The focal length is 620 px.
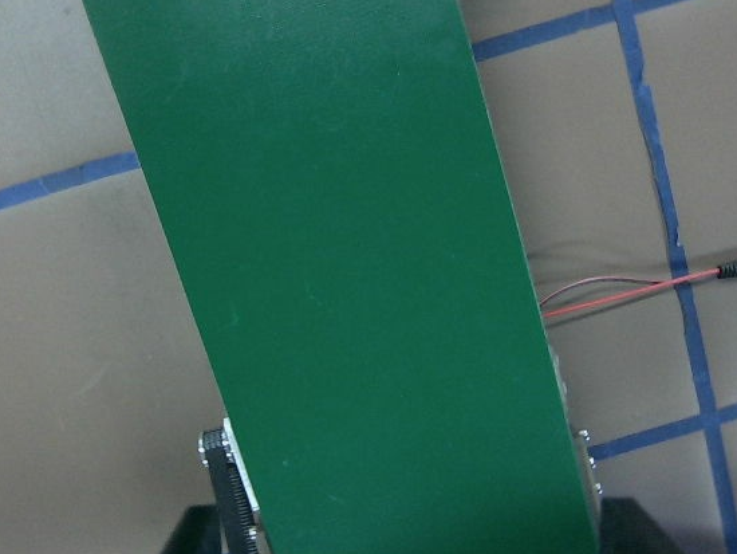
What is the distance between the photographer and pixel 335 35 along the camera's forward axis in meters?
0.24

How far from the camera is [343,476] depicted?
26.5 centimetres

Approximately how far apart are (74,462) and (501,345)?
0.24 metres

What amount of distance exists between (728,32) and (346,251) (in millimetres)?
227

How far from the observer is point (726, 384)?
13.27 inches

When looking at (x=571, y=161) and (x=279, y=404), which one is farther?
(x=571, y=161)

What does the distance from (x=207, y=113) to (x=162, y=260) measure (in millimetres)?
104

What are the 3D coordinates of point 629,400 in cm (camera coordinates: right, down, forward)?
(14.1, 6.7, 33.7)

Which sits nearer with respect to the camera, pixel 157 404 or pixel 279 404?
pixel 279 404

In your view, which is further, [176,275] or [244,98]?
[176,275]

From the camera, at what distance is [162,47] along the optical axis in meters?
0.24

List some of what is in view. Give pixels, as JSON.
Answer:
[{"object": "red wire", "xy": [614, 297]}]

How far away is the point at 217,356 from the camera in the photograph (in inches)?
10.09

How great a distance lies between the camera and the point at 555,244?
32.4 cm

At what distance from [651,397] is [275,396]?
0.21m

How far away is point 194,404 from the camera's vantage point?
13.09 inches

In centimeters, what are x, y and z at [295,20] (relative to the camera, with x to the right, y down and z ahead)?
(-2.8, -9.9, 24.2)

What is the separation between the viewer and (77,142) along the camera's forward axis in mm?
313
